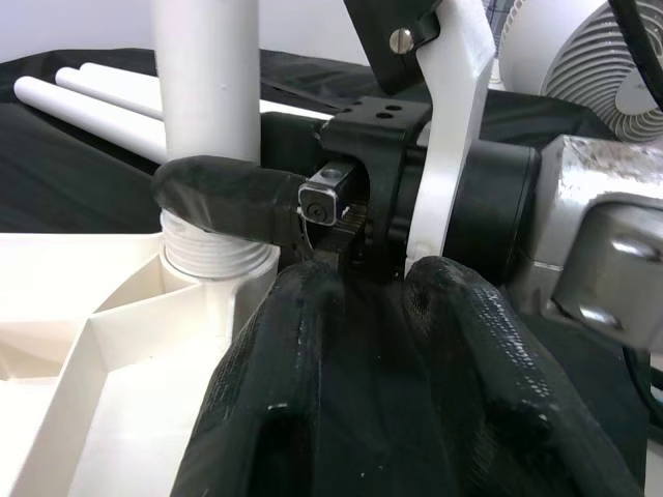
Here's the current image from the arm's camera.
Q: is the white fan at pixel (601, 71) closer than 1000 mm to the camera
Format: JSON
A: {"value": true}
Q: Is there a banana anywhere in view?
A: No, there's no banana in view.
Q: What is the depth value of the spot at pixel (462, 189) in millimetres? A rough figure will do. Format: JSON
A: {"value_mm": 122}
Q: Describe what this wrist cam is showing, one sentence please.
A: Black gripper fingers reach toward a second robot arm whose dark padded finger is against an upright white threaded tube, with a white divided tray, more white tubes on black fabric and a fan around them.
Q: camera to the point at pixel (212, 259) distance pls
Report lengths in millimetres. A rough figure will do. Format: JSON
A: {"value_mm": 168}
Q: What depth would a depth sensor at the camera report for the spot at pixel (348, 175) in millimetres? A rough figure will do. Format: JSON
A: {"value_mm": 127}
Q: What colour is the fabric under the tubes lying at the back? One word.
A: Black
